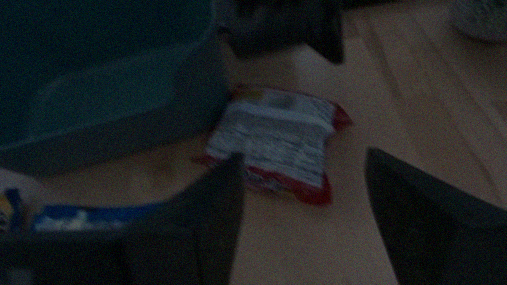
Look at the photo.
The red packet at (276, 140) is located 7 inches from the end effector's fingertips.
